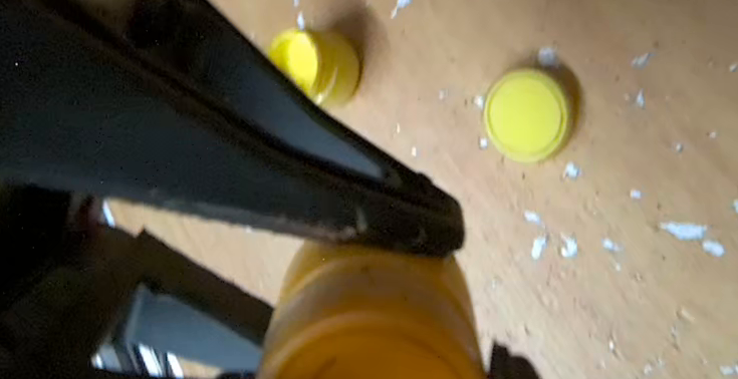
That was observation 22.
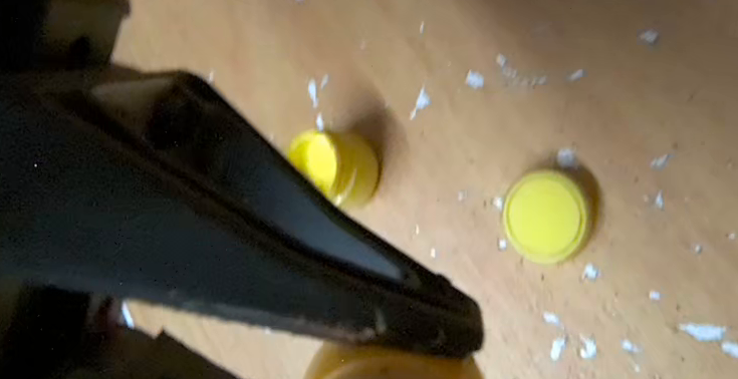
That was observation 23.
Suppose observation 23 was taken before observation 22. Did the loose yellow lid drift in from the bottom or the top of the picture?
the bottom
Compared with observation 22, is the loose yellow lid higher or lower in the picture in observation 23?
lower
